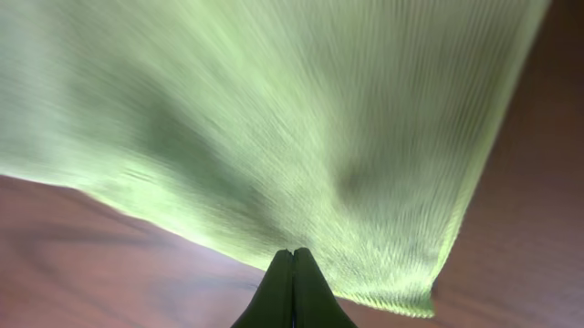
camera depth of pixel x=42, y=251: 18 centimetres
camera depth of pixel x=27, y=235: 18 centimetres
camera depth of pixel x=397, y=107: 11 centimetres
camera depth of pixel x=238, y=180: 14 centimetres
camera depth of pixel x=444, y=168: 12 centimetres
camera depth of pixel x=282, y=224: 14 centimetres
